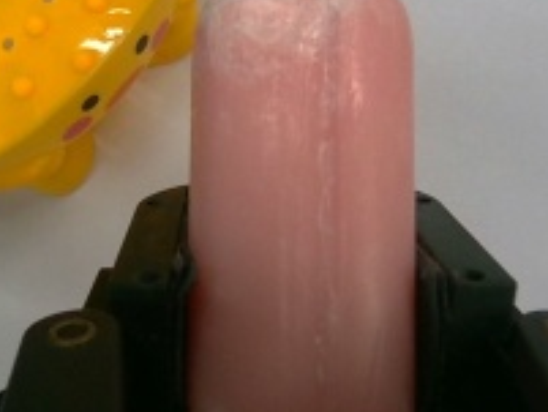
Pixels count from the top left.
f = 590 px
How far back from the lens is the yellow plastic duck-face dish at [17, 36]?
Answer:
18 cm
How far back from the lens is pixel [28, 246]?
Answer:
20 cm
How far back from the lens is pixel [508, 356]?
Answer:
7 cm
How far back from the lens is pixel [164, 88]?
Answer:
21 cm
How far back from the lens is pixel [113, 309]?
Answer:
7 cm
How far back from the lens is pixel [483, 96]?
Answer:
20 cm
